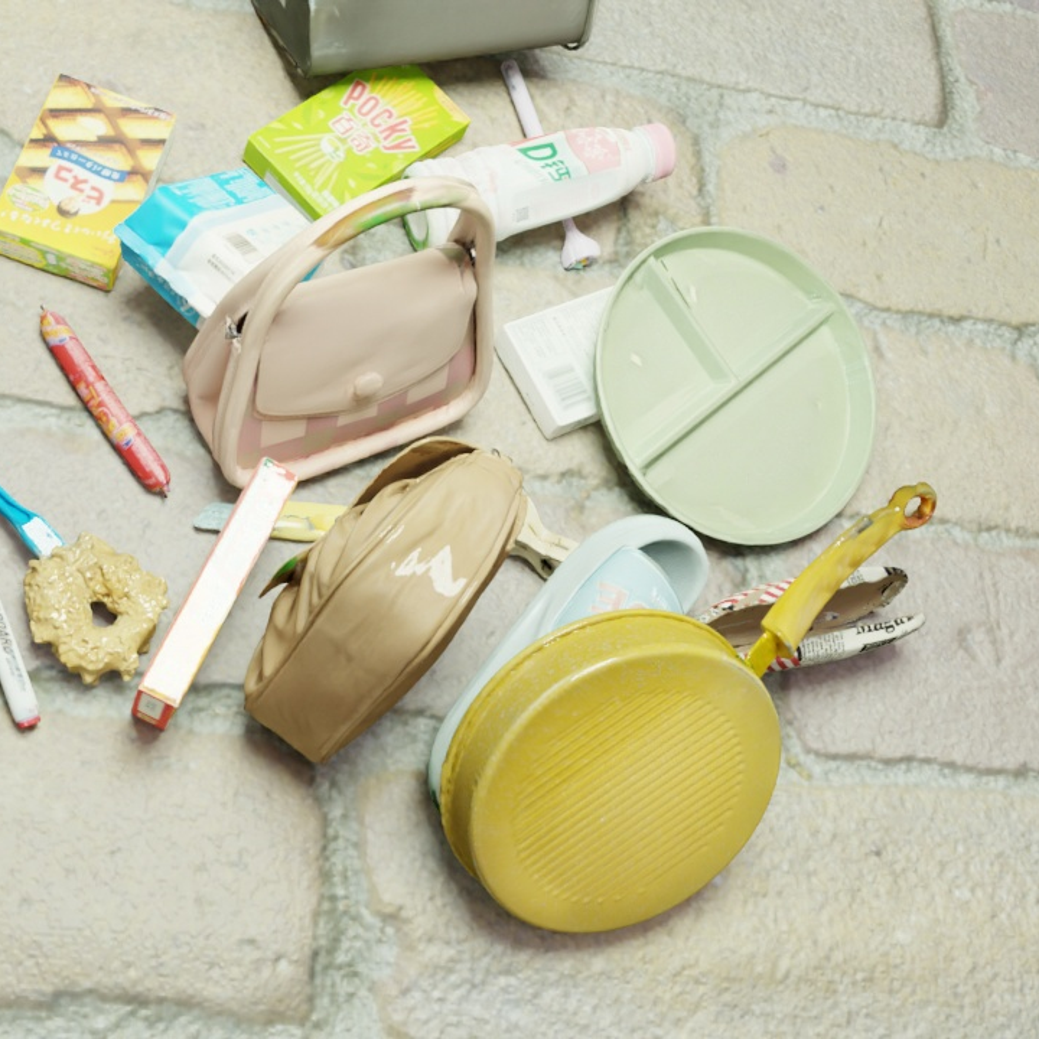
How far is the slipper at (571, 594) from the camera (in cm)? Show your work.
Edges: (428, 759), (706, 552)
True size parallel to the image plane: about 20.8 cm
Size in pixels = sqrt((706 - 428)^2 + (759 - 552)^2) = 347 px
Focal length: about 1320 px
Distance from the camera = focal length * true size / size in pixels = 1320 * 20.8 / 347 = 79.1 cm
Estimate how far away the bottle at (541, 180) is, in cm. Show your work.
Edges: (406, 218), (676, 160)
True size parallel to the image plane: about 19.8 cm
Size in pixels = sqrt((676 - 406)^2 + (218 - 160)^2) = 276 px
Distance from the camera = focal length * true size / size in pixels = 1320 * 19.8 / 276 = 94.7 cm
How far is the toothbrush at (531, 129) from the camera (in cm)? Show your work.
Edges: (514, 58), (580, 269)
True size parallel to the image plane: about 16.8 cm
Size in pixels = sqrt((580 - 514)^2 + (269 - 58)^2) = 221 px
Distance from the camera = focal length * true size / size in pixels = 1320 * 16.8 / 221 = 100.3 cm
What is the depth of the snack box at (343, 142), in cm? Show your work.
Edges: (269, 186), (437, 84)
True size parallel to the image plane: about 14.3 cm
Size in pixels = sqrt((437 - 269)^2 + (186 - 84)^2) = 197 px
Distance from the camera = focal length * true size / size in pixels = 1320 * 14.3 / 197 = 95.8 cm
